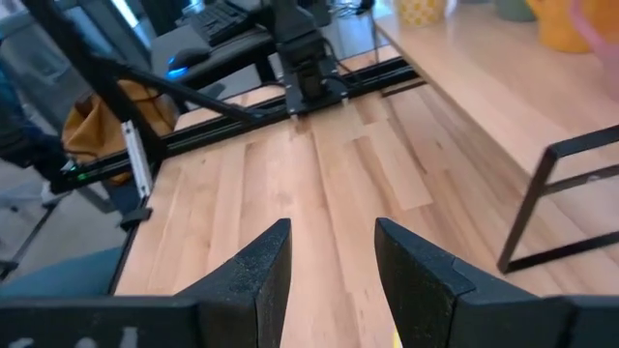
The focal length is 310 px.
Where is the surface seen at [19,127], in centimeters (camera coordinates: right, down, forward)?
(-56.8, -9.8, 61.3)

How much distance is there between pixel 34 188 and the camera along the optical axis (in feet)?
8.002

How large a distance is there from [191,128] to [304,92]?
273mm

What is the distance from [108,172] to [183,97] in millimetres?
273

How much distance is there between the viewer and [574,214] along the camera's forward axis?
0.343 m

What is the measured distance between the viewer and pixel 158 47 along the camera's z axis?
1.116m

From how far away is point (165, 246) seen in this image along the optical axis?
1.619 ft

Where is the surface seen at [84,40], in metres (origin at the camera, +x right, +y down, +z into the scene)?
(-0.370, -0.228, 0.516)

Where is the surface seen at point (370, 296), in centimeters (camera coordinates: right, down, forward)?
(7.1, 13.3, 34.5)

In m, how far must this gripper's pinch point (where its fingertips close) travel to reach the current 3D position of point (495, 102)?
0.258

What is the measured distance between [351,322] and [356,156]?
0.872ft

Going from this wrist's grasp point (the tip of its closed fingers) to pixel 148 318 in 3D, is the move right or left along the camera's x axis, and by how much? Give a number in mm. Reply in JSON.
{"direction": "left", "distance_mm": 28}

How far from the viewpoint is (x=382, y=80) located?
0.626m

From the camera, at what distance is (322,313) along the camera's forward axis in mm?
346

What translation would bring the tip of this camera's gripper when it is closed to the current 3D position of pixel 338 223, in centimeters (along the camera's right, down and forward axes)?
(3.2, 4.6, 31.9)

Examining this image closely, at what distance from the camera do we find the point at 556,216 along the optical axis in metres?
0.347

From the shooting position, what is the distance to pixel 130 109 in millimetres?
603

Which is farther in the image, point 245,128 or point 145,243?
point 245,128

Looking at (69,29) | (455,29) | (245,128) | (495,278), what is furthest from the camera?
(245,128)

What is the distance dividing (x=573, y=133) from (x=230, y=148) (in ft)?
1.780

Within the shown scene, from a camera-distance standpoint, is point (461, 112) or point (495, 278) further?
point (461, 112)

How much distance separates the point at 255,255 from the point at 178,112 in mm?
868

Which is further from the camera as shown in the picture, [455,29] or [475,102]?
[455,29]

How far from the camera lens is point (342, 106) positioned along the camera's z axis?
2.062 ft

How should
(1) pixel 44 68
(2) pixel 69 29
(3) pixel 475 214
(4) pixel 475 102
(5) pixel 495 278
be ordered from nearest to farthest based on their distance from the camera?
(5) pixel 495 278 → (4) pixel 475 102 → (3) pixel 475 214 → (2) pixel 69 29 → (1) pixel 44 68

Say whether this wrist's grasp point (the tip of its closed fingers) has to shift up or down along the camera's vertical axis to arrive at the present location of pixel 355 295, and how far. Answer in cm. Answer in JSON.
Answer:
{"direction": "down", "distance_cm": 11.5}

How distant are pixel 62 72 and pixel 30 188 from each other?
6.089ft
